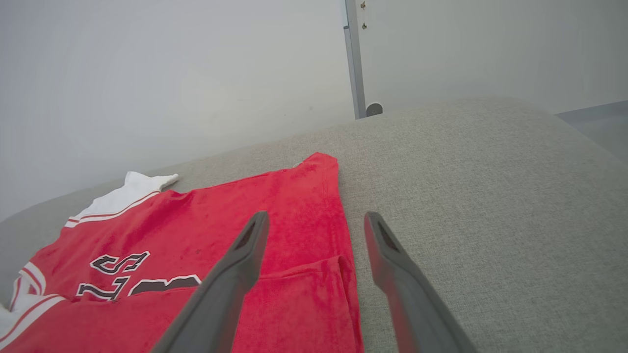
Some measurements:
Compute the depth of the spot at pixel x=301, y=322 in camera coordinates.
182 mm

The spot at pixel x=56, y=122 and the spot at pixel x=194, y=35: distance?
422 mm

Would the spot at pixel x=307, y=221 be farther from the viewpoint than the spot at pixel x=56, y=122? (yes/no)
no

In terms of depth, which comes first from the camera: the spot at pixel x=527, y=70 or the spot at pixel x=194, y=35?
the spot at pixel x=194, y=35

